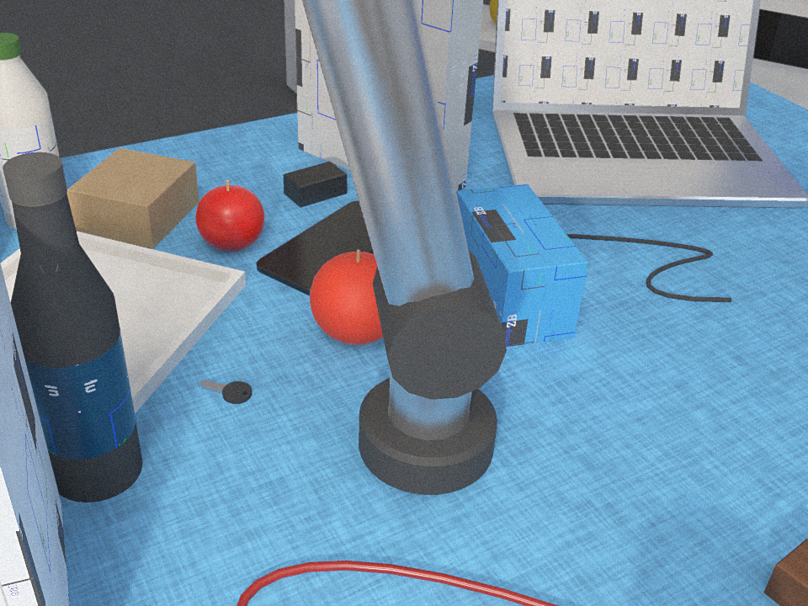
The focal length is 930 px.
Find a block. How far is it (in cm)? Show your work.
Location: (315, 183)
Opposite edges: (310, 167), (320, 201)
Apparent span = √((320 - 310)² + (201 - 167)²) = 35 px
True span ≈ 3.7 cm
Distance from the camera = focal length · true span / apparent span = 930 · 3.7 / 35 = 98.3 cm
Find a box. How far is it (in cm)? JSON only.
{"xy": [524, 263], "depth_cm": 72.4}
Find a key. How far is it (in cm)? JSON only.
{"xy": [230, 390], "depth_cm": 69.6}
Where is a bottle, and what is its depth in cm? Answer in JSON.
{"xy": [70, 339], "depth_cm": 53.1}
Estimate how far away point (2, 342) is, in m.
0.445
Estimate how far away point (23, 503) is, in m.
0.415
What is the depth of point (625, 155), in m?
1.024
